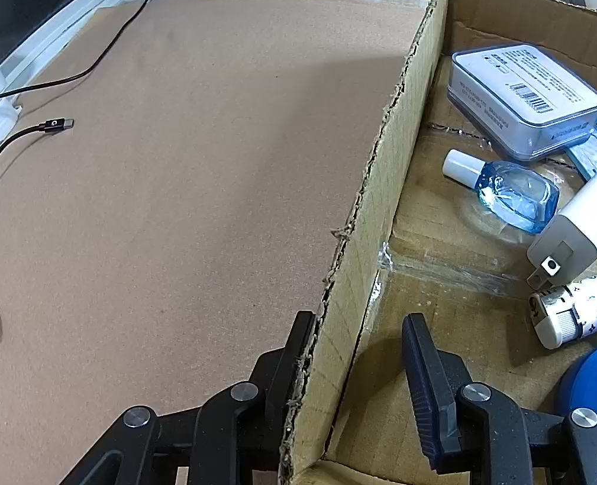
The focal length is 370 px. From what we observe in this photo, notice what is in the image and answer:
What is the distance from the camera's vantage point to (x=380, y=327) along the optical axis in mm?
131

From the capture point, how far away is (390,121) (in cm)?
10.2

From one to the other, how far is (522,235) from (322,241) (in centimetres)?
9.0

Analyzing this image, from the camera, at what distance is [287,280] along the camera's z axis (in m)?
0.151

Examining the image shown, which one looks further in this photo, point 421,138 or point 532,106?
point 421,138

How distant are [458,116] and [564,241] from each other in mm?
99

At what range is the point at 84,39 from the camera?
0.309 m

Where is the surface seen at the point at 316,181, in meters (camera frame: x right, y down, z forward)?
(0.009, -0.029, 0.173)

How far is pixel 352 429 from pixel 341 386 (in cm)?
1.8

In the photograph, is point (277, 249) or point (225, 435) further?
point (277, 249)

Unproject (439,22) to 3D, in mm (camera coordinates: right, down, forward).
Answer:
(74, -122, 163)

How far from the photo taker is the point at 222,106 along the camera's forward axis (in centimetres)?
21.0

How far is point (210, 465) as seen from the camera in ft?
0.194

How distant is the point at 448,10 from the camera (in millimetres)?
181

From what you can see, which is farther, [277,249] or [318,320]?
[277,249]

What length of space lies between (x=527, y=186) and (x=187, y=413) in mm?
160

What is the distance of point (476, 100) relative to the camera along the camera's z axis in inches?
6.18

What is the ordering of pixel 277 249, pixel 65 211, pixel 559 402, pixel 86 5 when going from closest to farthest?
1. pixel 559 402
2. pixel 277 249
3. pixel 65 211
4. pixel 86 5

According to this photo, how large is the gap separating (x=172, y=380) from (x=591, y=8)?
0.468 metres

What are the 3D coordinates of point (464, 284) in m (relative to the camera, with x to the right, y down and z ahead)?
(0.066, 0.017, 0.134)

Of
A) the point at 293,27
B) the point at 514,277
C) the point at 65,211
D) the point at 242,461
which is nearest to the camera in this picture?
the point at 242,461

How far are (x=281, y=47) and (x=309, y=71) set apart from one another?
0.133ft

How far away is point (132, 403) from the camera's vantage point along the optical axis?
13.4 centimetres
